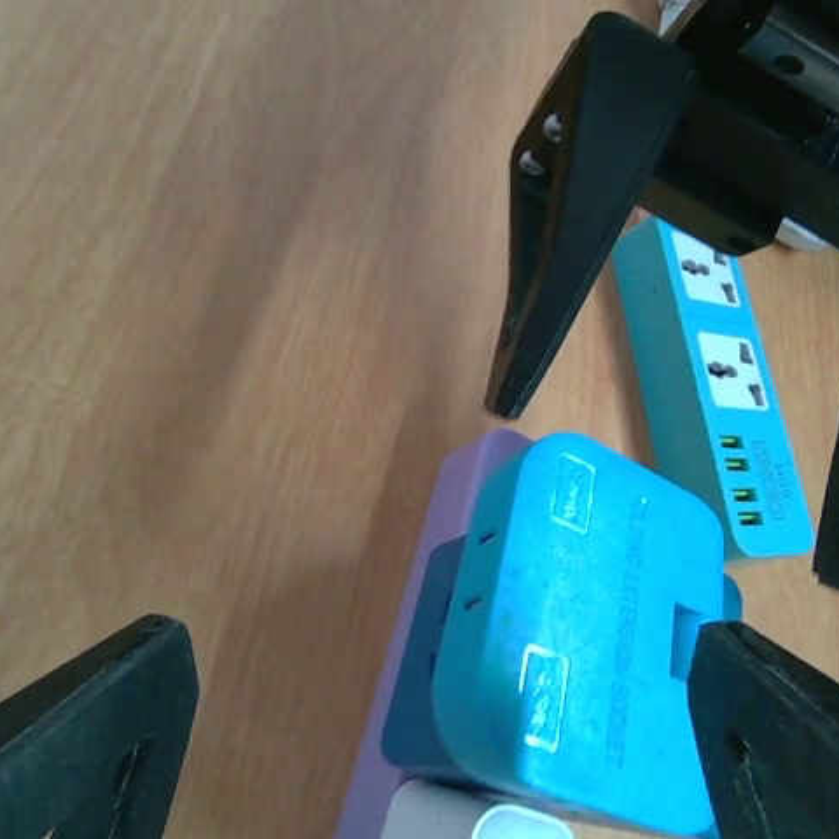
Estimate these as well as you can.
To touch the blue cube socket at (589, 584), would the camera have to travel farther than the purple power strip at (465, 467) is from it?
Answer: no
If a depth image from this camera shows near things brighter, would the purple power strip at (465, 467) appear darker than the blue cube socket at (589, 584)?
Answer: yes
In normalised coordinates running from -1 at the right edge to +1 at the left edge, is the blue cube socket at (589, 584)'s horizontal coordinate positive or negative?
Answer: negative
